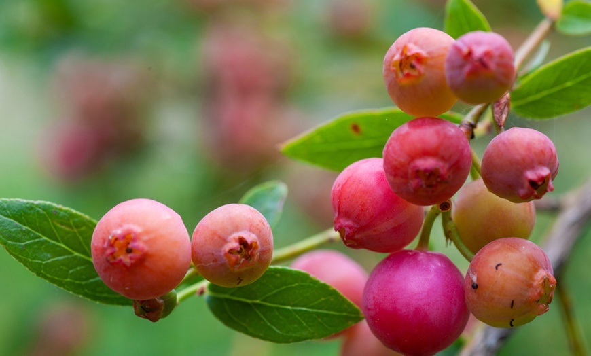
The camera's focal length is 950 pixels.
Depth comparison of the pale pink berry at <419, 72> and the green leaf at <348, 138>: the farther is the green leaf.
